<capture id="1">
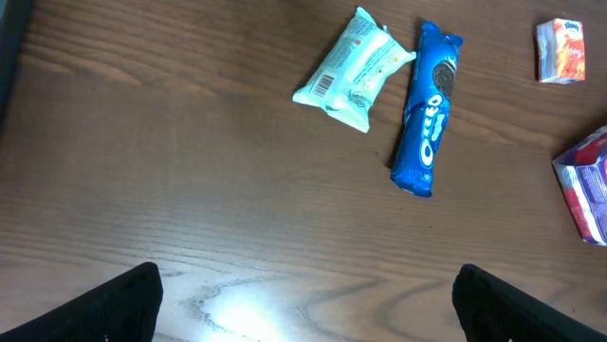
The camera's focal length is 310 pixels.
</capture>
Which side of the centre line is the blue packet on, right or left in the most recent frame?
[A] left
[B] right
[B] right
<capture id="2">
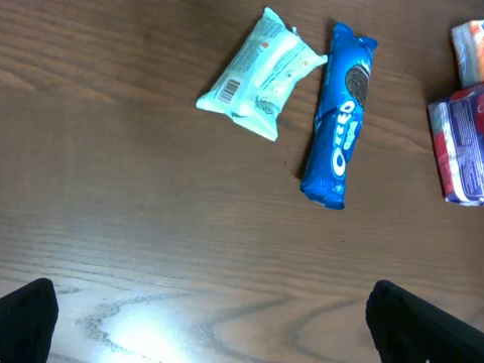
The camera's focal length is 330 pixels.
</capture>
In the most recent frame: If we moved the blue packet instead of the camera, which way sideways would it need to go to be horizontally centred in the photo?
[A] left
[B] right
[A] left
